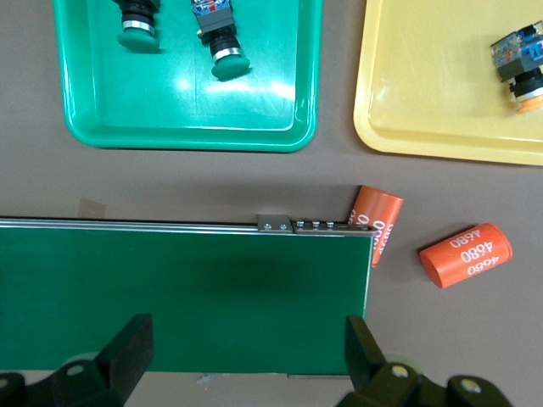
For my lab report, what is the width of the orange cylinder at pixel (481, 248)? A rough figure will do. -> 2 in
